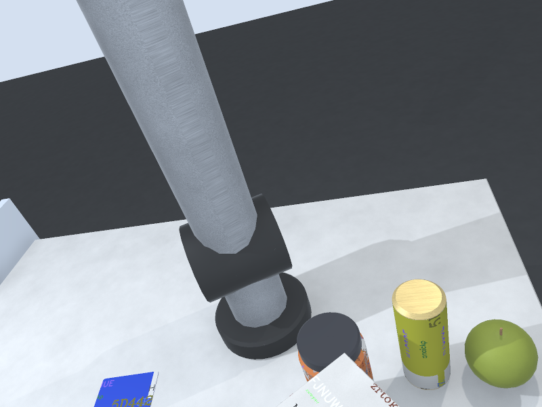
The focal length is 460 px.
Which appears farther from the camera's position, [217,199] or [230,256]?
[230,256]

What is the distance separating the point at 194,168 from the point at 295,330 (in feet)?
0.92

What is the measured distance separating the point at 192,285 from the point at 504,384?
0.48 metres

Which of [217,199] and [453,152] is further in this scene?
[453,152]

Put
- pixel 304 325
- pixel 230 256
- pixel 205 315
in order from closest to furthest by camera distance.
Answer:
pixel 304 325, pixel 230 256, pixel 205 315

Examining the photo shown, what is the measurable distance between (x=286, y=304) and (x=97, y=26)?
423 mm

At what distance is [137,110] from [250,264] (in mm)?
223

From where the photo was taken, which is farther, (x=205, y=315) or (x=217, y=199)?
(x=205, y=315)

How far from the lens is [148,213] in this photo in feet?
7.38

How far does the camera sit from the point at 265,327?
0.61m

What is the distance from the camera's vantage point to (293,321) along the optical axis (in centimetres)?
60.7

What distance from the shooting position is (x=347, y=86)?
2805 mm

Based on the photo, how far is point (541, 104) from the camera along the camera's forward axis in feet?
6.90

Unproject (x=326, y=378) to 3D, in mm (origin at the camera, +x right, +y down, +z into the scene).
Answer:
(43, 136, 356)

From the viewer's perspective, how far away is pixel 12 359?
0.74 m

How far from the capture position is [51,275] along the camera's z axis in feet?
2.94

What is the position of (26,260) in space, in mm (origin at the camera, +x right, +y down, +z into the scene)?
(-516, 119, 965)

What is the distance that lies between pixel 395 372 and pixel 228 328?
22.4cm

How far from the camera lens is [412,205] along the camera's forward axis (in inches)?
30.77

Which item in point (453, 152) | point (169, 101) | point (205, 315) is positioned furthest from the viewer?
point (453, 152)

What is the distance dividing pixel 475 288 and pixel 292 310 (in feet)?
0.81

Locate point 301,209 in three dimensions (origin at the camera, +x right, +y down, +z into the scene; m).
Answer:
(0.057, 0.012, 0.853)

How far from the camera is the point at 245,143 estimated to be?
2564 mm
